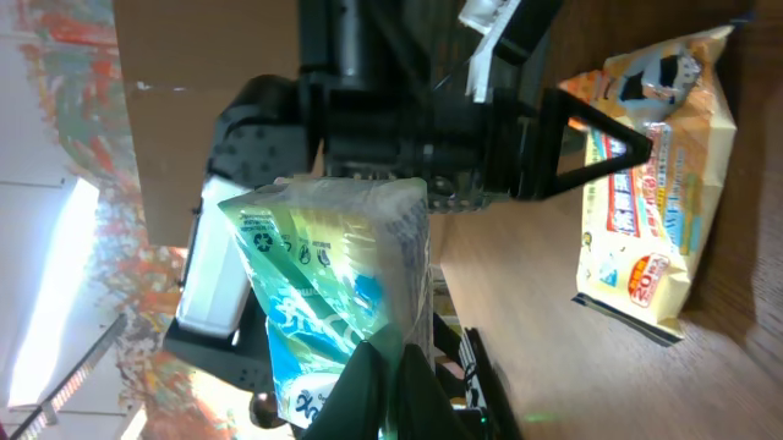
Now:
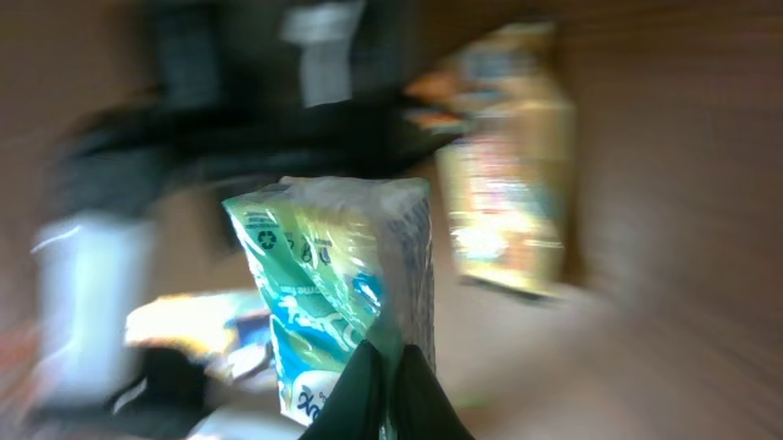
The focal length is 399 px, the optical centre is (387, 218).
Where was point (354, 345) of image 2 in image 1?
moved
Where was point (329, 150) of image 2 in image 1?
[479, 141]
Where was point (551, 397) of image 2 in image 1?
out of view
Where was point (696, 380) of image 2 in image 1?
out of view
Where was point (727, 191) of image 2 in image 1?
out of view
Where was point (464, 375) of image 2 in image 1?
[552, 394]
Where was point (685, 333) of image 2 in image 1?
out of view
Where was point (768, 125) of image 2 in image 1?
out of view
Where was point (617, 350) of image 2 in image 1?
[775, 426]
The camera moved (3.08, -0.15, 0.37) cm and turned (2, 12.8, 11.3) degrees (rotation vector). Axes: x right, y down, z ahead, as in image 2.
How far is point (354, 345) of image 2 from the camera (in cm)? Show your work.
Same point in image 1: it moved, so can't triangulate
Depth by eye: about 9.8 cm
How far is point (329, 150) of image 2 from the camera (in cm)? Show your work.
Same point in image 1: (479, 141)
Lens distortion: small
Without the rotation = (479, 141) rotated by (-2, -12.8, -11.3) degrees = (374, 149)
Shift in x = 374 - 329 = 45 px
Pixels from centre = 374 - 387 = -13 px
Depth = (focal length * move right - pixels from centre * move ahead) / shift = (399 * 3.08 - (-13) * 0.37) / 45 = (1228.92 - (-4.81)) / 45 = 1233.73 / 45 = 27.4 cm
